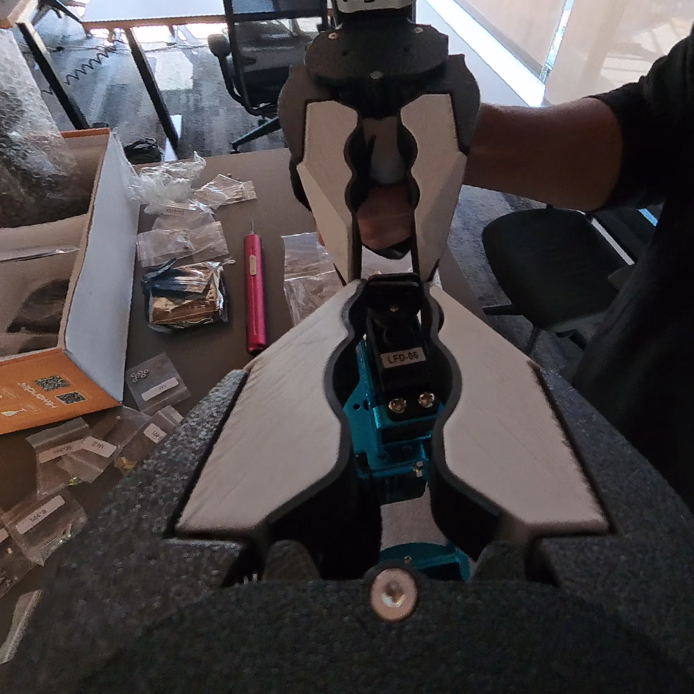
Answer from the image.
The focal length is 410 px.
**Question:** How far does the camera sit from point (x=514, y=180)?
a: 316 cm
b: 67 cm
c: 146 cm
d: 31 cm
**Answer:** d: 31 cm

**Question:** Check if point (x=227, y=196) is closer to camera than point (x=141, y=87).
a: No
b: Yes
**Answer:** b: Yes

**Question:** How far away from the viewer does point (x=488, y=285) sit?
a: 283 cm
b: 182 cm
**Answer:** b: 182 cm

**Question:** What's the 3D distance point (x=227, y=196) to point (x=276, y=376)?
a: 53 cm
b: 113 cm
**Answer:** a: 53 cm

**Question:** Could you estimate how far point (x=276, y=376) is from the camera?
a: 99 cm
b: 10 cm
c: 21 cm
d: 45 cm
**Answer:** b: 10 cm

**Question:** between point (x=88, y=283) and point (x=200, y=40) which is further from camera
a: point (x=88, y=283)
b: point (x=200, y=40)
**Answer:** b: point (x=200, y=40)

